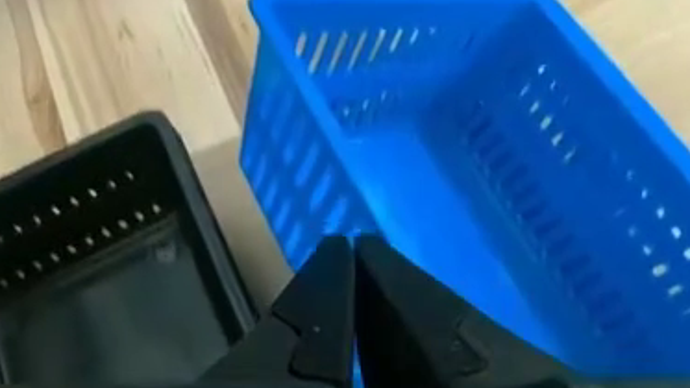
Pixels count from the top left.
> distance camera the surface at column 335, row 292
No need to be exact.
8 cm
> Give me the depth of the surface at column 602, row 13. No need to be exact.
27 cm
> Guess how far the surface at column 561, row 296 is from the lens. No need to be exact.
22 cm
